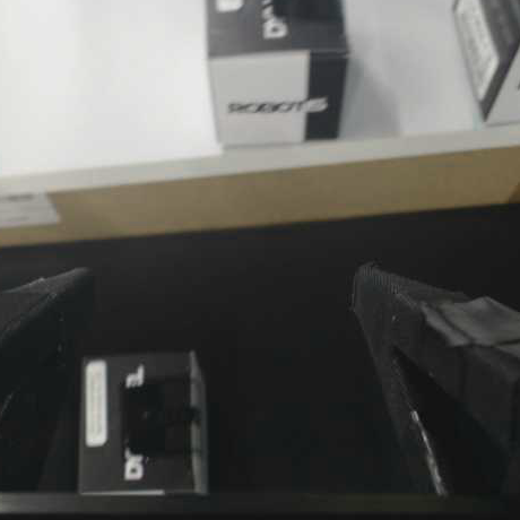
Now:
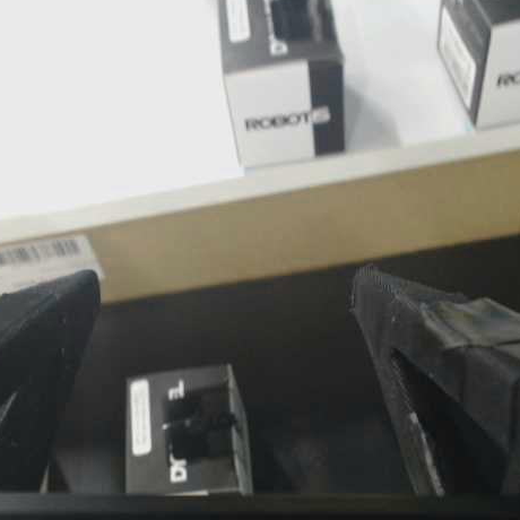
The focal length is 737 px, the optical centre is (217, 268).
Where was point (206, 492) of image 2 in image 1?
[161, 492]
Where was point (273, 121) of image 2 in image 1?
[260, 107]
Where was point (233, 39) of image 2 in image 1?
[221, 7]
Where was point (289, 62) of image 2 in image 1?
[288, 52]
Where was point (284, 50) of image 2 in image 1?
[282, 33]
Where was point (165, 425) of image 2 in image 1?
[122, 415]
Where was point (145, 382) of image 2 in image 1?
[102, 364]
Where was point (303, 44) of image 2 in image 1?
[305, 27]
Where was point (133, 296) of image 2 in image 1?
[93, 239]
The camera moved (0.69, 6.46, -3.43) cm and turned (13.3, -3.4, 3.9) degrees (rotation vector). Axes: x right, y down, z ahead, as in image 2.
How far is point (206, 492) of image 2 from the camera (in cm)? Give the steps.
Match in image 1: (161, 492)
Lens distortion: small
Corrected for the turn = (161, 492) rotated by (-13.3, 3.4, -3.9) degrees = (225, 698)
Shift in y = 698 - 492 = 206 px
Pixels from centre = 698 - 268 = 430 px
Depth = (focal length × move down - pixels from centre × move ahead) / shift = (737 × 6.46 - 430 × (-3.43)) / 206 = (4761.02 - (-1474.9)) / 206 = 6235.92 / 206 = 30.3 cm
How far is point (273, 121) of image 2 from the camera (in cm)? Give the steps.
Match in image 1: (260, 107)
Lens distortion: small
Corrected for the turn = (260, 107) rotated by (-13.3, 3.4, -3.9) degrees = (298, 276)
Shift in y = 276 - 121 = 155 px
Pixels from centre = 276 - 268 = 8 px
Depth = (focal length × move down - pixels from centre × move ahead) / shift = (737 × 6.46 - 8 × (-3.43)) / 155 = (4761.02 - (-27.44)) / 155 = 4788.46 / 155 = 30.9 cm
